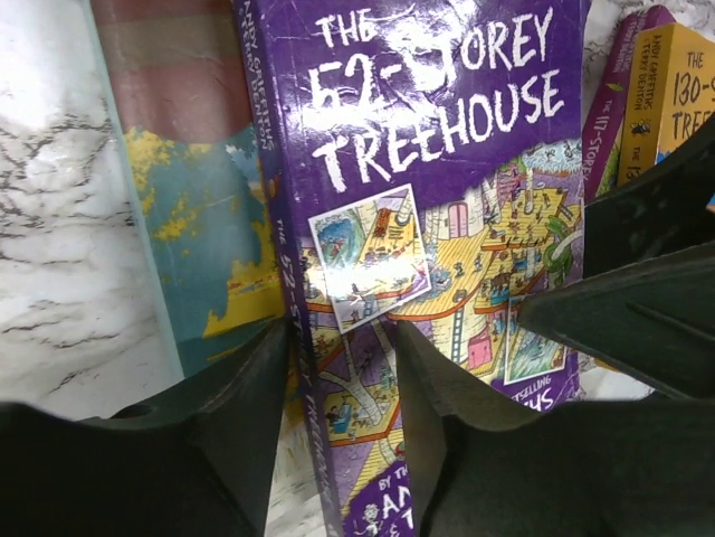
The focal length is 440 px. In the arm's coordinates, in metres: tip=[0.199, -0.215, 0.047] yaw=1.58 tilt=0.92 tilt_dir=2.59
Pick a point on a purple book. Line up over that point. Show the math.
Purple book: at (418, 125)
Where the gripper would land: (341, 329)
Gap right in the image: about 0.020 m
Gap up in the image: about 0.067 m
Image right, in the arm's axes = (cos(yaw), sin(yaw)) = (cos(1.58), sin(1.58)) = (-0.009, 1.000)
Image up, in the arm's axes = (-sin(yaw), cos(yaw)) = (-1.000, -0.009)
Move = gap right * image right + gap up * image up = 0.020 * (-0.009, 1.000) + 0.067 * (-1.000, -0.009) = (-0.067, 0.019) m
New position = tip + move = (0.199, -0.215) + (-0.067, 0.019) = (0.132, -0.196) m
Distance to move = sqrt((-0.067)^2 + 0.019^2) = 0.070 m
Lined up before the move (within 0.02 m)? 0.070 >= 0.02, so no
